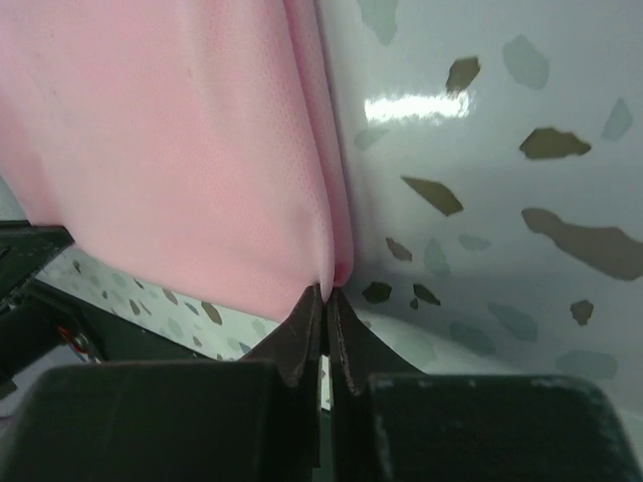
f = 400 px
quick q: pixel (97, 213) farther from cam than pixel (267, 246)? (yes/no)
yes
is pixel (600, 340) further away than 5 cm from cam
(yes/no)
yes
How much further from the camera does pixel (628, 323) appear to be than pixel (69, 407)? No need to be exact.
It's 7 cm farther away.
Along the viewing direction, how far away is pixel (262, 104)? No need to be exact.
I'd estimate 11 cm.
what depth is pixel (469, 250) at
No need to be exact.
It's 11 cm away.
